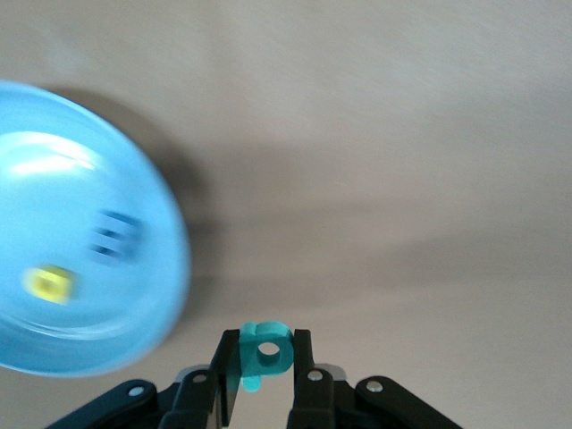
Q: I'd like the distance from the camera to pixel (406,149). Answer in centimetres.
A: 21.8
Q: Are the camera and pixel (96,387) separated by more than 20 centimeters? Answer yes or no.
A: yes
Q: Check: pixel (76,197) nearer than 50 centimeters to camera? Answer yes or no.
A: yes
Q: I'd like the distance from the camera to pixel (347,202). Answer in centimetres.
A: 22.9
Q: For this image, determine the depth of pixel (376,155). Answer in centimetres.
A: 21.9
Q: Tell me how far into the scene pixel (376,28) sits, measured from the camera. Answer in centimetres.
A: 19.8
